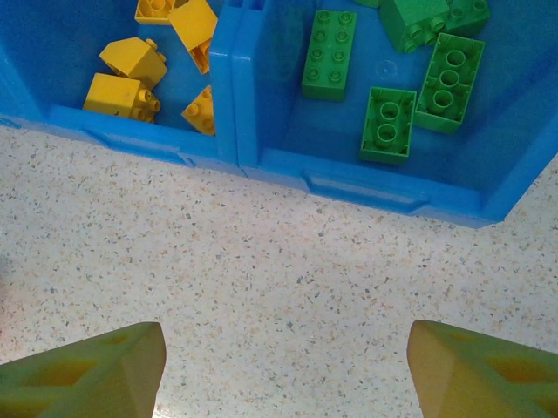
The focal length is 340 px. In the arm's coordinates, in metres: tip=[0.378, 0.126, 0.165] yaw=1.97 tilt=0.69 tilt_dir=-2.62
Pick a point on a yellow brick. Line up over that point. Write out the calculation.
Yellow brick: pixel (194, 19)
Spot straight below the gripper: (307, 309)
Error right in the image ≈ -0.077 m
Error up in the image ≈ 0.213 m
Image right, in the arm's axes = (cos(yaw), sin(yaw)) = (cos(1.97), sin(1.97)) = (-0.389, 0.921)
Image up, in the arm's axes = (-sin(yaw), cos(yaw)) = (-0.921, -0.389)
Move = error right * image right + error up * image up = -0.077 * (-0.389, 0.921) + 0.213 * (-0.921, -0.389) = (-0.166, -0.154) m
New position = tip + move = (0.378, 0.126) + (-0.166, -0.154) = (0.212, -0.028) m
Length of the move = sqrt((-0.166)^2 + (-0.154)^2) = 0.226 m
Already lined up (within 0.02 m)? 0.226 >= 0.02, so no
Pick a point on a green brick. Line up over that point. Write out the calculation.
Green brick: pixel (326, 70)
Spot straight below the gripper: (307, 309)
Error right in the image ≈ 0.020 m
Error up in the image ≈ 0.171 m
Image right, in the arm's axes = (cos(yaw), sin(yaw)) = (cos(1.97), sin(1.97)) = (-0.389, 0.921)
Image up, in the arm's axes = (-sin(yaw), cos(yaw)) = (-0.921, -0.389)
Move = error right * image right + error up * image up = 0.020 * (-0.389, 0.921) + 0.171 * (-0.921, -0.389) = (-0.165, -0.048) m
New position = tip + move = (0.378, 0.126) + (-0.165, -0.048) = (0.213, 0.078) m
Length of the move = sqrt((-0.165)^2 + (-0.048)^2) = 0.172 m
Already lined up (within 0.02 m)? 0.172 >= 0.02, so no
